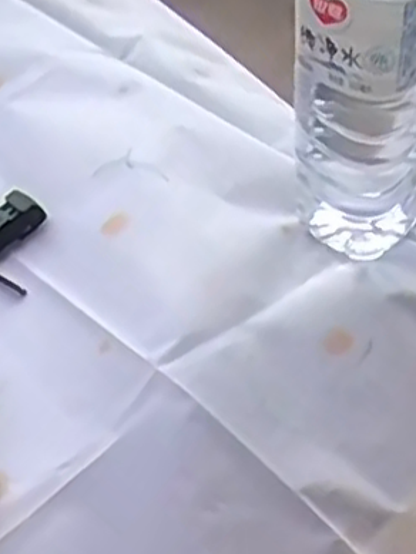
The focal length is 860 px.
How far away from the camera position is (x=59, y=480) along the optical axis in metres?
0.364

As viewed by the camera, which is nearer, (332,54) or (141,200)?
(332,54)

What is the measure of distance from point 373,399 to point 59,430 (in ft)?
0.455

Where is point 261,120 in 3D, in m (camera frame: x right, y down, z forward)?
(0.033, -0.097, 0.536)

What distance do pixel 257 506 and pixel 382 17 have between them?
0.667ft

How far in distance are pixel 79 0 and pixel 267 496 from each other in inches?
16.89

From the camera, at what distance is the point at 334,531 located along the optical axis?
0.332m

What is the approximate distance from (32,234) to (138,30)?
0.197 m

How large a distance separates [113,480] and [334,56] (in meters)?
0.203

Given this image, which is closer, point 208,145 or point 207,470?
point 207,470

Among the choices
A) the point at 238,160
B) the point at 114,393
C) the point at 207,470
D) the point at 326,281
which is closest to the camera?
the point at 207,470

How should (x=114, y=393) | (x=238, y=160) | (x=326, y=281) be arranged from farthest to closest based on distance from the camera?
(x=238, y=160)
(x=326, y=281)
(x=114, y=393)

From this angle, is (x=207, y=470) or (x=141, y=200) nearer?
(x=207, y=470)

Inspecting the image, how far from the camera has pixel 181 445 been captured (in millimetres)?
360

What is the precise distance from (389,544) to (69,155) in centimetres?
28.3

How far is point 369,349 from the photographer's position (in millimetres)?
397

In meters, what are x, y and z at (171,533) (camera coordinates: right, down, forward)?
(-0.014, 0.100, 0.335)

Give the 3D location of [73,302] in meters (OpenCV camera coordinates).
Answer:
(-0.065, 0.013, 0.429)

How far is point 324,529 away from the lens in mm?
333

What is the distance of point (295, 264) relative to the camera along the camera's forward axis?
0.450 meters

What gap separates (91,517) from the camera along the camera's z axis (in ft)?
1.141

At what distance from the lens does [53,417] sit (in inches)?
15.21

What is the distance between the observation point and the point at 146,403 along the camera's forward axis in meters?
0.377
